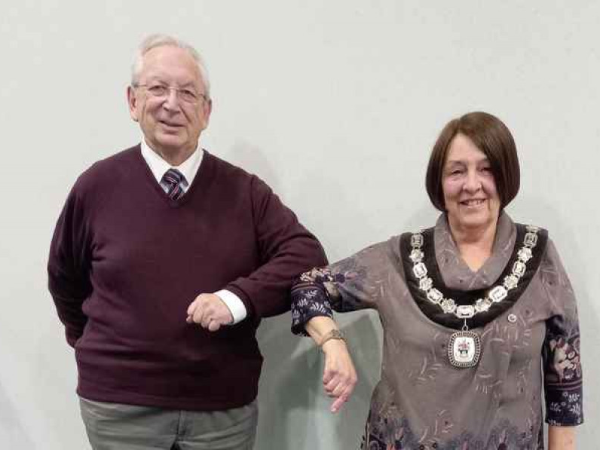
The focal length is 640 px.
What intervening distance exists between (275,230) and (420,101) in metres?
0.46

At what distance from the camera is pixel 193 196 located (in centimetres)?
132

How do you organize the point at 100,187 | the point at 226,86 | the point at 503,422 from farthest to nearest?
the point at 226,86
the point at 100,187
the point at 503,422

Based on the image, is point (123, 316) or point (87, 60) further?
point (87, 60)

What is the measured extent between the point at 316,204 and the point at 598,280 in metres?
0.67

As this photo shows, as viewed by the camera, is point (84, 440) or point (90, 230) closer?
point (90, 230)

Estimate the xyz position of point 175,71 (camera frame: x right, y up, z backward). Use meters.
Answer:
(-0.24, 0.30, -1.27)

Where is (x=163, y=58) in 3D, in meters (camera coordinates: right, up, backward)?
(-0.27, 0.33, -1.27)

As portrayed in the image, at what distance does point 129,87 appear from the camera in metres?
1.32

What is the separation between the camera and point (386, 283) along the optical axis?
1.23 m

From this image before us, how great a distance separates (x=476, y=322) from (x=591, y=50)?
67cm

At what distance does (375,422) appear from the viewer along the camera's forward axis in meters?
1.24

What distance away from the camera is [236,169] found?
140 cm

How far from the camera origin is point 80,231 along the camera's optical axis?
1345mm

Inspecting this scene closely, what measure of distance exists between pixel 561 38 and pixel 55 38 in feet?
4.14

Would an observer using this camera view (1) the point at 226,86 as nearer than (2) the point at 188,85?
No

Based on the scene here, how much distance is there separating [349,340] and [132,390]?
0.53 meters

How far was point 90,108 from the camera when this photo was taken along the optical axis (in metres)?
1.71

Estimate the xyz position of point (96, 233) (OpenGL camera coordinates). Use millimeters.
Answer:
(-408, -17, -1313)

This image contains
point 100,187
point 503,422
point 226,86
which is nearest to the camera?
point 503,422

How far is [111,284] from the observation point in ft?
4.26

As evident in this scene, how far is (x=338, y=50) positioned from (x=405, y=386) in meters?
0.79

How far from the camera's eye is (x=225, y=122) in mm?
1626
